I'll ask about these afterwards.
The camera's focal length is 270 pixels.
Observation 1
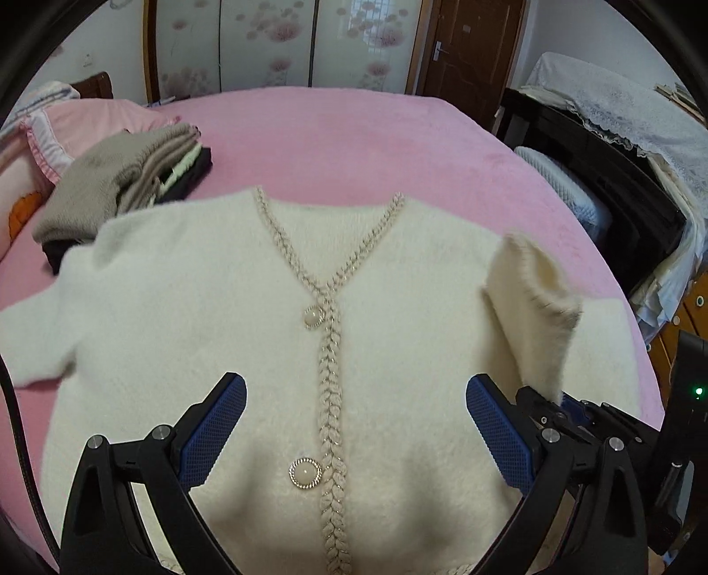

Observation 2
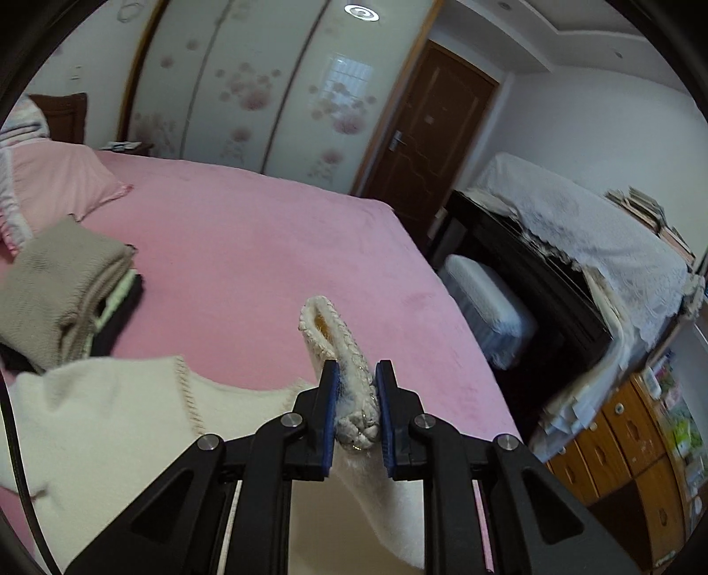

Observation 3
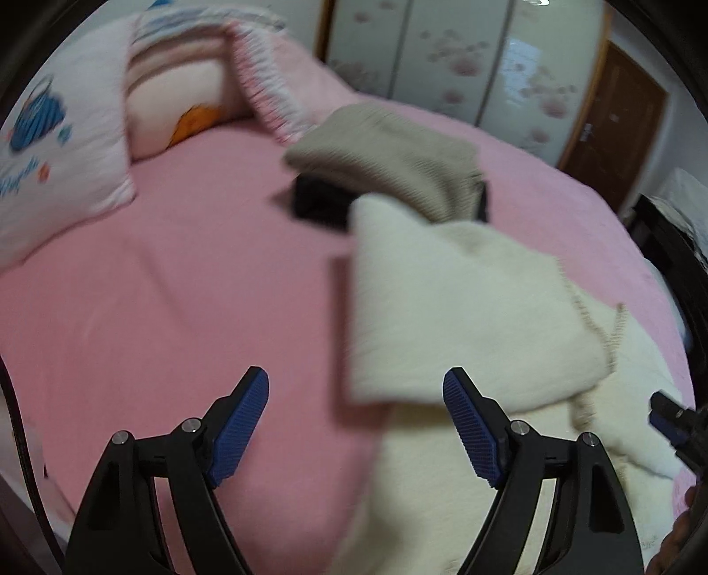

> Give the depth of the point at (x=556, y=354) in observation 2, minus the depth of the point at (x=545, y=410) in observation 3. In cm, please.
87.7 centimeters
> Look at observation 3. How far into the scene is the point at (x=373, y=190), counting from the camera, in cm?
24.8 centimeters
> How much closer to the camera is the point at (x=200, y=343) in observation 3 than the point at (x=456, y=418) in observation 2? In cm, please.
23.7 centimeters
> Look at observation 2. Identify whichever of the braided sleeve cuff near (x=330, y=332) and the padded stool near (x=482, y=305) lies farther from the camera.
the padded stool
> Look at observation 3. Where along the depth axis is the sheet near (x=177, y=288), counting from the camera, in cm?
19.1 centimeters
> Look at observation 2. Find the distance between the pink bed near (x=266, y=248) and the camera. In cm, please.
63.9 centimeters
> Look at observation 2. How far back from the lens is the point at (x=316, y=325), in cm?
13.3 centimeters
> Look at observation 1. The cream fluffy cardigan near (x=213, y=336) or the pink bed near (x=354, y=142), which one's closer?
the cream fluffy cardigan
